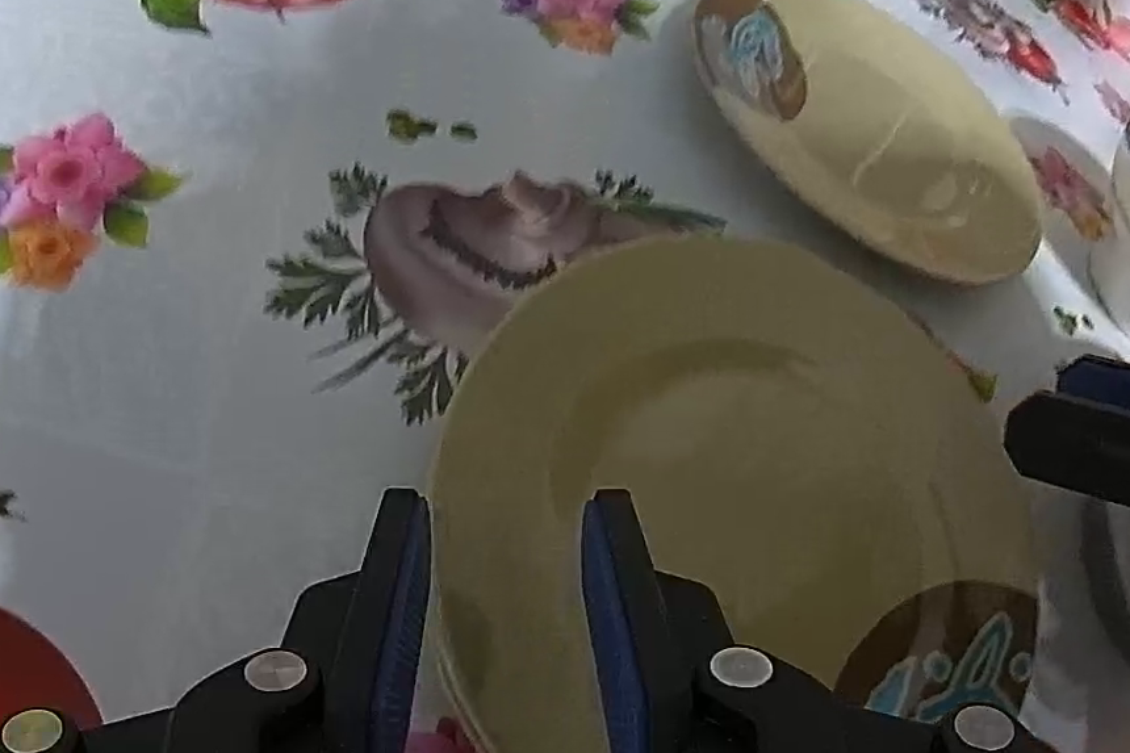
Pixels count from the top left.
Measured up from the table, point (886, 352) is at two centimetres.
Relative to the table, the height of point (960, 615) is two centimetres.
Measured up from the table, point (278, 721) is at seven centimetres.
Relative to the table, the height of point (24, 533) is zero centimetres.
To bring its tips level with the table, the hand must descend four centimetres.
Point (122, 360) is zero centimetres above the table.
